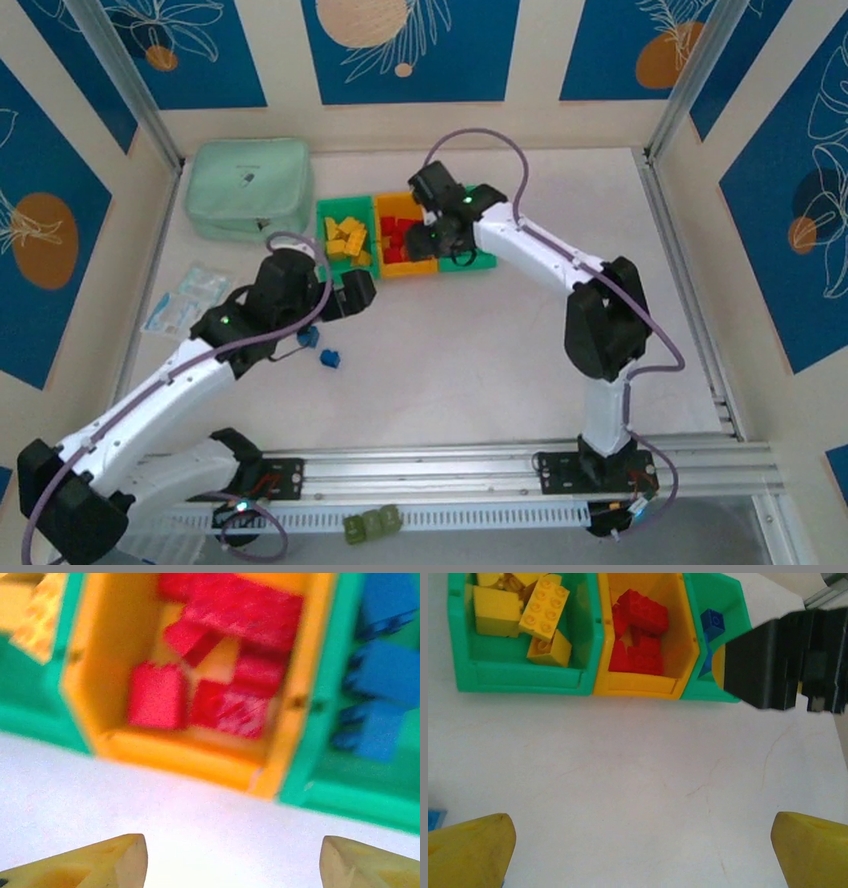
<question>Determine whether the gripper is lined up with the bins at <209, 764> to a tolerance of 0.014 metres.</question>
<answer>Nope</answer>
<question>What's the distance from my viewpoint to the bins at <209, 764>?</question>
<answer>0.179 metres</answer>
